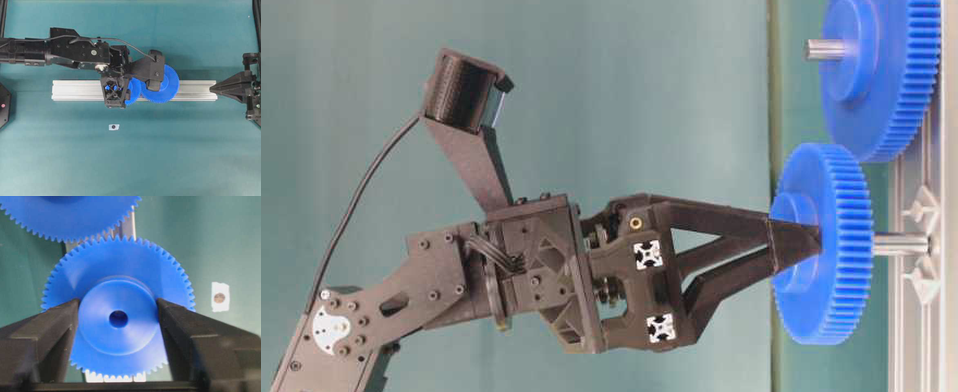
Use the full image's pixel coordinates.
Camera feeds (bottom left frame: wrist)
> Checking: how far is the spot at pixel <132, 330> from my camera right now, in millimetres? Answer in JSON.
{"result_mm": 148}
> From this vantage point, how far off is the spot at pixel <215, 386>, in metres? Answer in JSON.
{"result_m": 0.073}
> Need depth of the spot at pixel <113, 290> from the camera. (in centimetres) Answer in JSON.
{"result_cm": 14.1}
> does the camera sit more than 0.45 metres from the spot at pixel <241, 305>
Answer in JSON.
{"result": false}
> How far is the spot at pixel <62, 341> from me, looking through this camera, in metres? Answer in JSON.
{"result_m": 0.136}
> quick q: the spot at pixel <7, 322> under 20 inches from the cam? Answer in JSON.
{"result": true}
